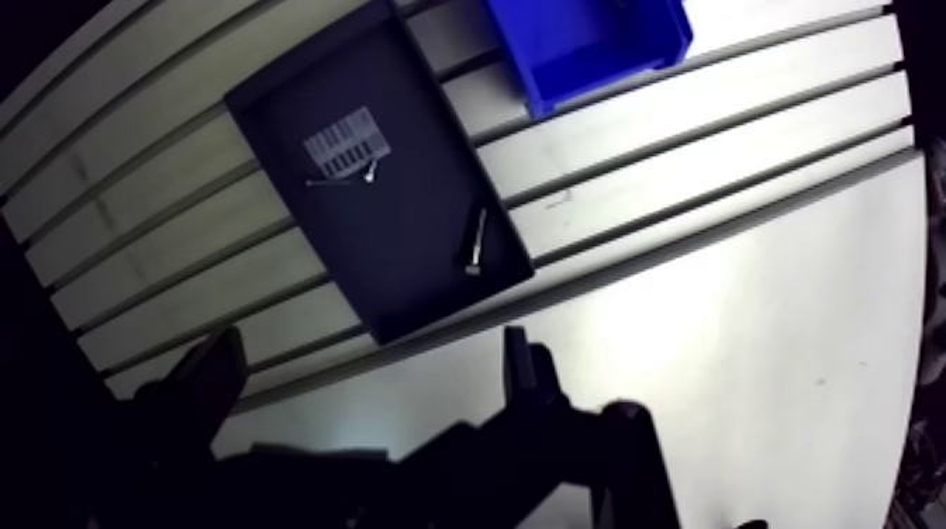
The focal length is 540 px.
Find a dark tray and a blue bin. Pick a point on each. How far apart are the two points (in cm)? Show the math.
Dark tray: pixel (342, 107), depth ≈ 34.0 cm
Blue bin: pixel (583, 42), depth ≈ 32.7 cm
Gap in the image plane ≈ 16.5 cm
Depth gap = 34.0 − 32.7 = 1.3 cm
Total distance = √(gap in the image plane² + depth gap²) = √(16.5² + 1.3²) = 16.6 cm
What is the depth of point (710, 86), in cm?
33.8
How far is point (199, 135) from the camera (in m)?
0.349
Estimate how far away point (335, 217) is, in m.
0.372
